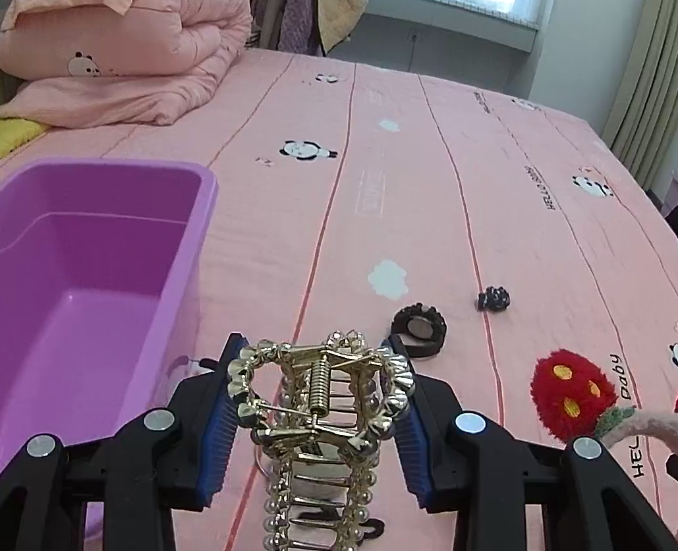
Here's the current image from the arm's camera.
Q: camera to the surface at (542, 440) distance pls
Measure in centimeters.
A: about 40.0 cm
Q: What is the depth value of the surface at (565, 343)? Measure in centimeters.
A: about 51.5 cm
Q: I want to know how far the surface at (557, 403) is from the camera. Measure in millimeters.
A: about 227 mm
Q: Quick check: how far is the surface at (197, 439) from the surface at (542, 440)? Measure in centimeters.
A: about 45.0 cm
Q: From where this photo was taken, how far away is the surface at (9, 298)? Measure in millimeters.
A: about 335 mm
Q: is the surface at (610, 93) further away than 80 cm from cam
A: yep
